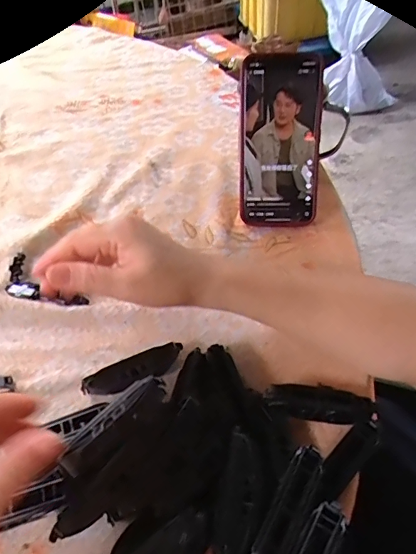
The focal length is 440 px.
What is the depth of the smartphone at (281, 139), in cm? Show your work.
Opposite edges: (281, 52), (281, 226)
Real size across the view ≈ 16.3 cm
Size in the image = 226 - 52 = 174 px
Depth = focal length × real size / size in the image = 440 × 16.3 / 174 = 41.2 cm
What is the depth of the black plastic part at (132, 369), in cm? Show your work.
Opposite edges: (81, 390), (181, 350)
Real size across the view ≈ 8.4 cm
Size in the image = √((181 - 81)² + (390 - 350)²) = 108 px
Depth = focal length × real size / size in the image = 440 × 8.4 / 108 = 34.2 cm
